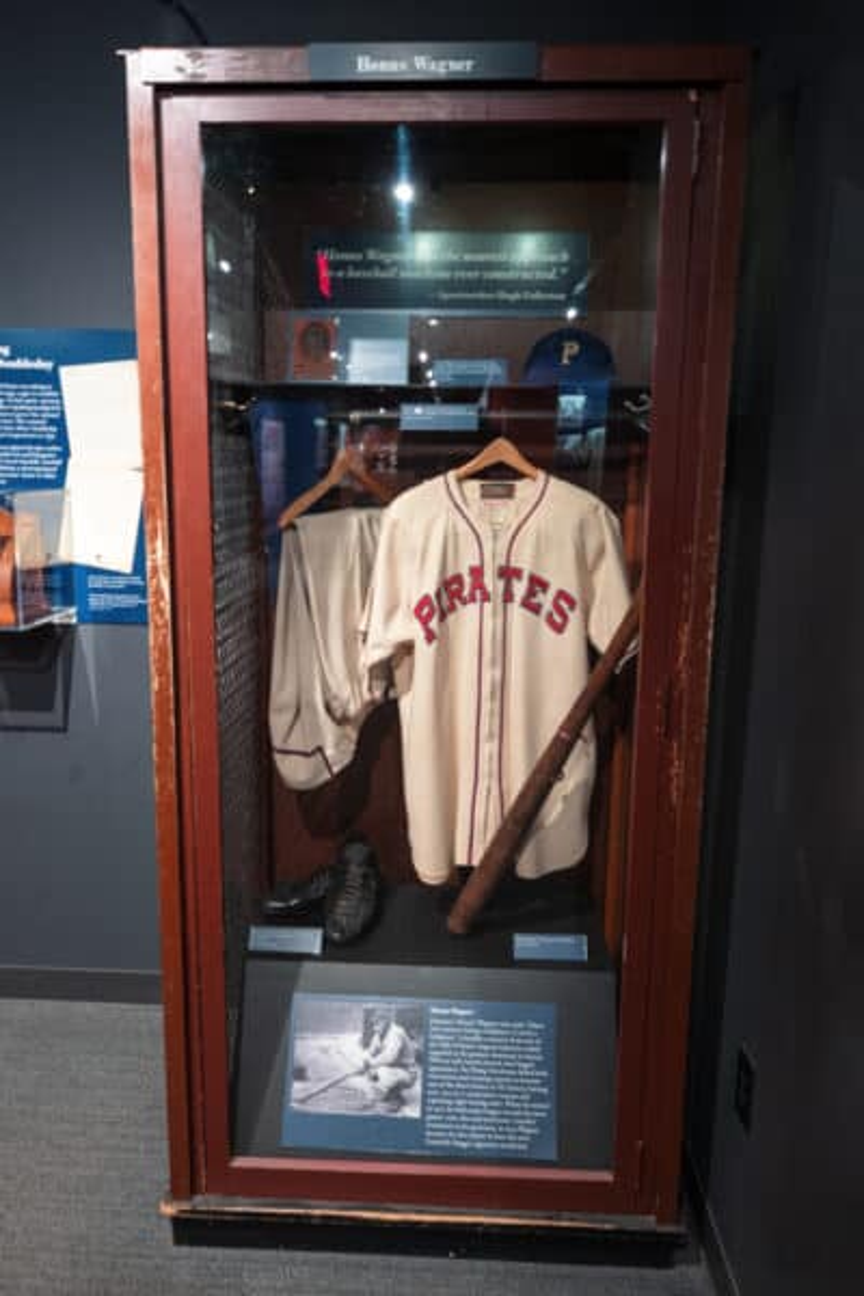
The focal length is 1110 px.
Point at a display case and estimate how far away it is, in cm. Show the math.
Position in the image: (430, 616)
Endpoints: (430, 1221), (439, 46)
Size in pixels = sqrt((439 - 430)^2 + (1221 - 46)^2) = 1175 px
Actual size ≈ 218.0 cm
Distance from the camera = focal length * actual size / size in pixels = 1110 * 218.0 / 1175 = 205.9 cm
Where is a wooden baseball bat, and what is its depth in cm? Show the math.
Position in the image: (538, 780)
Endpoints: (452, 932), (638, 590)
Size in pixels = sqrt((638 - 452)^2 + (932 - 590)^2) = 389 px
Actual size ≈ 74.8 cm
Distance from the camera = focal length * actual size / size in pixels = 1110 * 74.8 / 389 = 213.4 cm
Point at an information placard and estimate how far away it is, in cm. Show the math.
Position in the image: (422, 1076)
Endpoints: (286, 1070), (556, 1085)
Size in pixels = sqrt((556 - 286)^2 + (1085 - 1070)^2) = 270 px
Actual size ≈ 50.4 cm
Distance from the camera = focal length * actual size / size in pixels = 1110 * 50.4 / 270 = 207.2 cm
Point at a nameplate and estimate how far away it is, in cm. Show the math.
Position in the image: (424, 61)
Endpoints: (309, 63), (538, 59)
Size in pixels = sqrt((538 - 309)^2 + (63 - 59)^2) = 229 px
Actual size ≈ 35.4 cm
Distance from the camera = focal length * actual size / size in pixels = 1110 * 35.4 / 229 = 171.6 cm
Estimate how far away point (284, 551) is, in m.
2.25
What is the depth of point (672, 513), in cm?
183.5
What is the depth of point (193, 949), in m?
1.99
